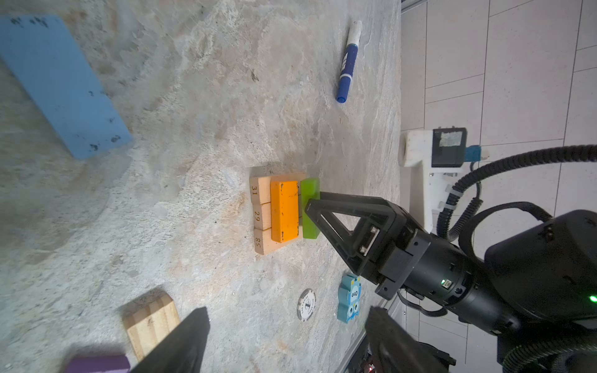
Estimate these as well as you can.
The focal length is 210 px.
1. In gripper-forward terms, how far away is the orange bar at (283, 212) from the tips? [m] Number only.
0.12
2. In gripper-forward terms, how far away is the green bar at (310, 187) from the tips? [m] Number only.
0.14
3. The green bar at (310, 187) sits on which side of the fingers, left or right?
right
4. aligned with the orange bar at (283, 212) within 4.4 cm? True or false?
True
